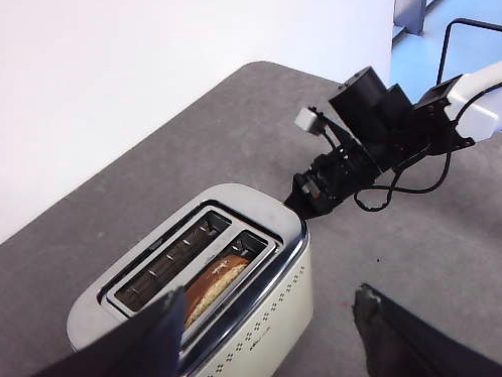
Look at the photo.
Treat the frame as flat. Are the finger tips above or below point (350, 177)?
Below
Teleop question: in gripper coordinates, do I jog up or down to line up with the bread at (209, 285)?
Down
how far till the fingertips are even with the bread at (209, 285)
0.283 m
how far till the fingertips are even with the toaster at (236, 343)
0.244 m
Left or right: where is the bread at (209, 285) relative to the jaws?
Left
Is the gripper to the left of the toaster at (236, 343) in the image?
No
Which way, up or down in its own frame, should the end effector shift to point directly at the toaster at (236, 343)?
Down
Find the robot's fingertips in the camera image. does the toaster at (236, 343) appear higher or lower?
Lower
